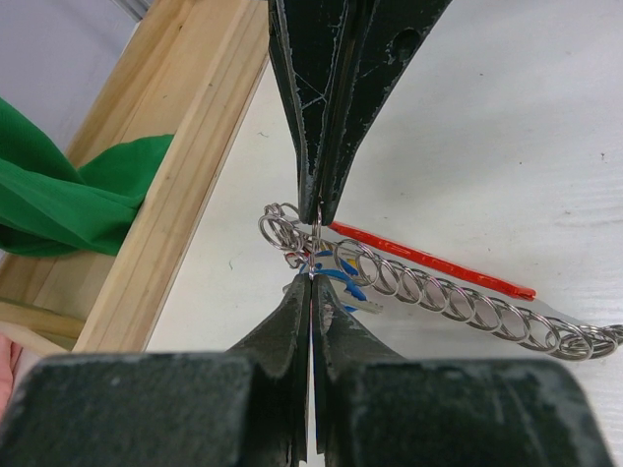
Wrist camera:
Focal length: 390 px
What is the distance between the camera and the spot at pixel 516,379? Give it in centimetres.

3.2

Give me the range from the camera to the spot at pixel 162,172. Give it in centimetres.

33.5

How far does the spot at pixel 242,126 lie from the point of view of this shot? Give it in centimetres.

39.7

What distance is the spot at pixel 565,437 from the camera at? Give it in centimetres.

2.9

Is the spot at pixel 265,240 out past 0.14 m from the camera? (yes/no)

Yes

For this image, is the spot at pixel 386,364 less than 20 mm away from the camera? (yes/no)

No

